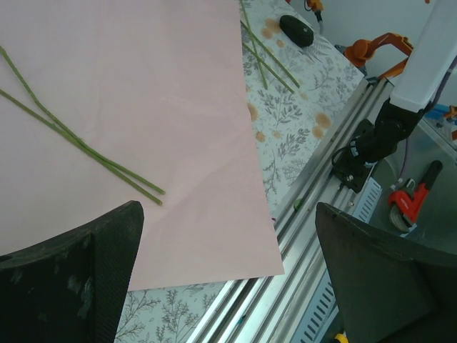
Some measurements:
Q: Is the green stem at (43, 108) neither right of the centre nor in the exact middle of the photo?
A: Yes.
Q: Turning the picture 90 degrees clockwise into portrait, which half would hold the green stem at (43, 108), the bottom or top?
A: Top.
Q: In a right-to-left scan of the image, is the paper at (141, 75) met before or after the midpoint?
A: After.
